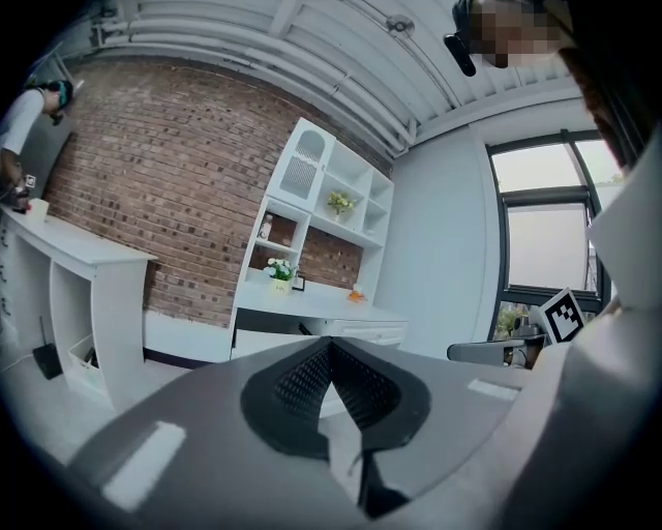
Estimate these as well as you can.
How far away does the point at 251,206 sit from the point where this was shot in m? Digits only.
1.03
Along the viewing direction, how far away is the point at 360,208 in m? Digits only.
1.21
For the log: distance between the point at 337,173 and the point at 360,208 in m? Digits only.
0.42
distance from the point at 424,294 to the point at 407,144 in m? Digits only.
1.69
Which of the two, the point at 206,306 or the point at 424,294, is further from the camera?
point at 424,294
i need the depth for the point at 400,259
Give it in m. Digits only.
1.49
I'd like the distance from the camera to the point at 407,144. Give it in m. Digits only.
1.48
